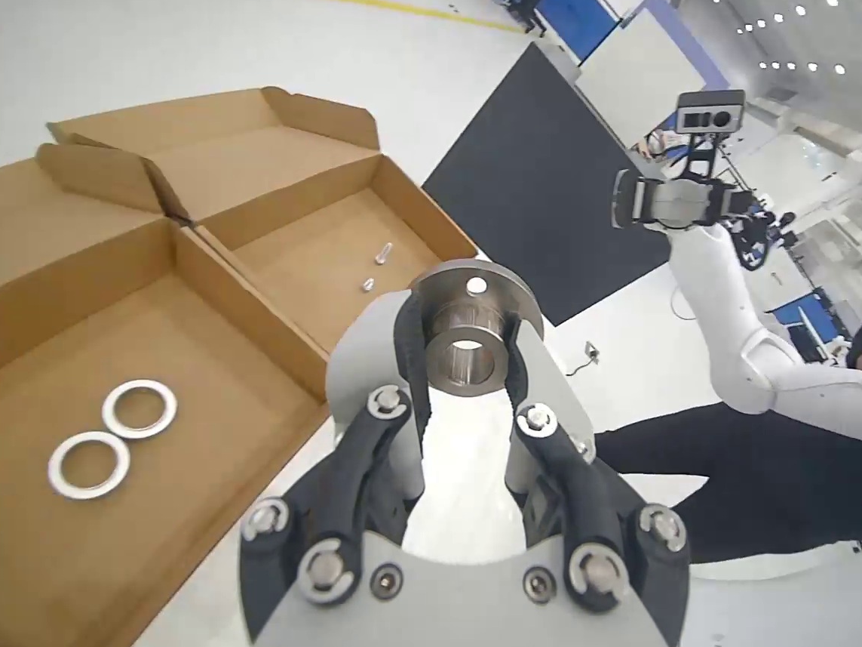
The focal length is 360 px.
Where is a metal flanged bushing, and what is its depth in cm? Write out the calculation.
Pixel: (469, 300)
Edges: (468, 259), (493, 391)
Size in the image = sqrt((493 - 468)^2 + (391 - 259)^2) = 134 px
True size ≈ 4.8 cm
Distance from the camera = focal length * true size / size in the image = 360 * 4.8 / 134 = 12.9 cm
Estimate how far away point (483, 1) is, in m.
4.778
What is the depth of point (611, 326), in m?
2.630
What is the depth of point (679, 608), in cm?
6.1
